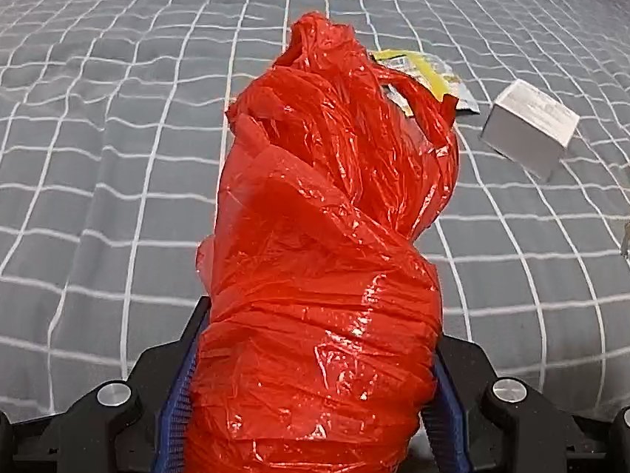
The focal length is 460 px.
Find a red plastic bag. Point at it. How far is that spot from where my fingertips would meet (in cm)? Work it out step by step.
Where the fingertips would meet: pixel (308, 318), depth ≈ 13.1 cm
Red plastic bag: pixel (311, 386), depth ≈ 7.2 cm
Forward = object depth − fingertip depth = 7.2 − 13.1 = -5.9 cm
Right of the fingertips ≈ 0.1 cm
Down from the fingertips ≈ -0.3 cm
Straight-line distance = √(forward² + right² + down²) = √((-5.9)² + 0.1² + (-0.3)²) = 5.9 cm
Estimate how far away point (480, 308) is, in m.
0.248
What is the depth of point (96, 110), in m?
0.336
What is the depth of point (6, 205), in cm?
26.4
